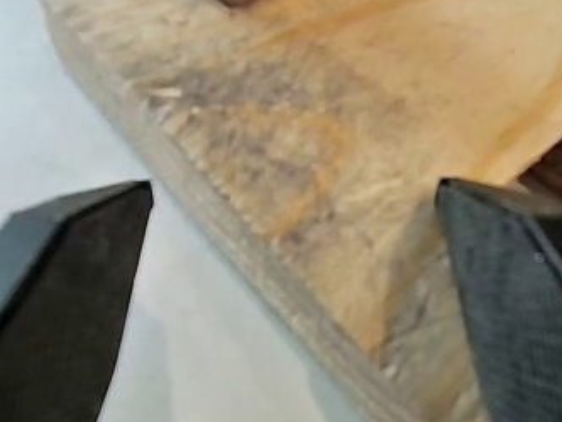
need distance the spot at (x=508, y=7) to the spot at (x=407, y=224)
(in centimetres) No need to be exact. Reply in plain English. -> A straight line from the spot at (x=508, y=7) to the spot at (x=407, y=224) would be 8 cm long.
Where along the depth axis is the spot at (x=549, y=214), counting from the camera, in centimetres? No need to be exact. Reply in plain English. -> Relative to the camera, the spot at (x=549, y=214) sits at a depth of 7 cm.
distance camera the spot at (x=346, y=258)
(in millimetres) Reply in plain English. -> Seen from the camera, the spot at (x=346, y=258) lies at a depth of 101 mm.
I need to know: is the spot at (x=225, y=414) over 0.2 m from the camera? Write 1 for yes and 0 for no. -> 0
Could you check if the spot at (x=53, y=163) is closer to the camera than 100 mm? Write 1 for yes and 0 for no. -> 0
